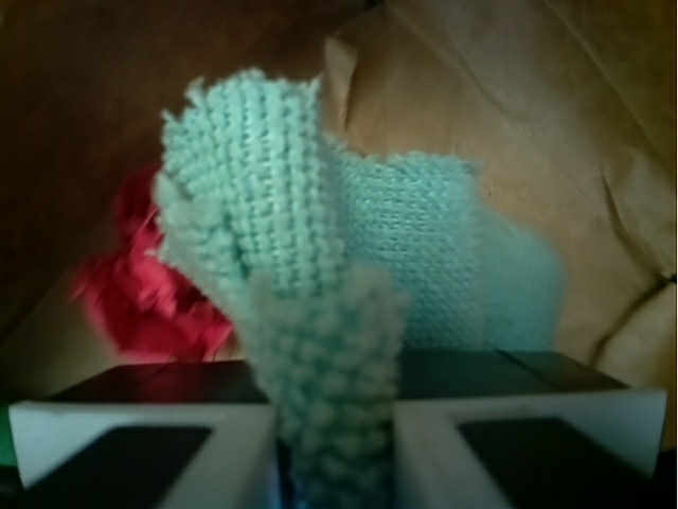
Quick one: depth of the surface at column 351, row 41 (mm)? It's about 121mm away.
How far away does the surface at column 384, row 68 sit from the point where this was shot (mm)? The surface at column 384, row 68 sits about 121mm away.
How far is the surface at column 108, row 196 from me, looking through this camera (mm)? 122mm or so.
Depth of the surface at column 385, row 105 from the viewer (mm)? 121mm or so.
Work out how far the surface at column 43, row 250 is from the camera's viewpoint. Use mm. I'd estimate 119mm.
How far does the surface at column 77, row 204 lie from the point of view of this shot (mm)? Estimated at 117mm.
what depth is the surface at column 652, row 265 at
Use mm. Around 114mm.
